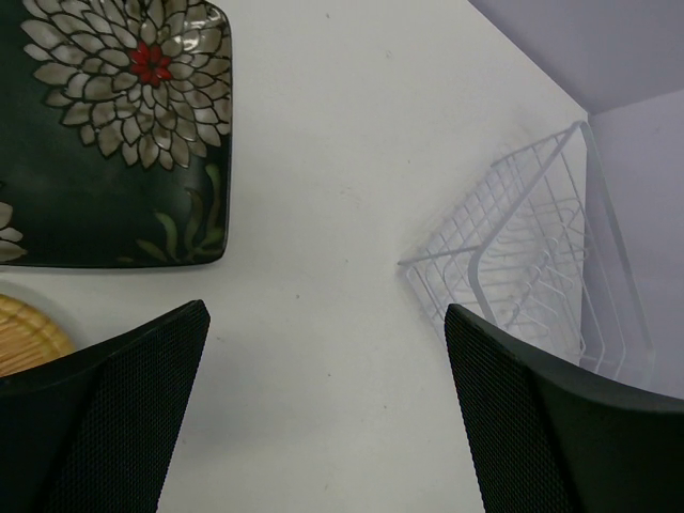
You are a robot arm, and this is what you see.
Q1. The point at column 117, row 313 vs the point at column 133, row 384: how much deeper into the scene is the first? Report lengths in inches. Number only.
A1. 7.0

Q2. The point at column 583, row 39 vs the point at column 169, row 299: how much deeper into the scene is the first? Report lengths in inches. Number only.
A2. 13.2

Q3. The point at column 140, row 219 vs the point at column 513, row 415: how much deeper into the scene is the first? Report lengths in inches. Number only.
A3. 7.2

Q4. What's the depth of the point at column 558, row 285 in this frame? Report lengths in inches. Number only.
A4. 27.1

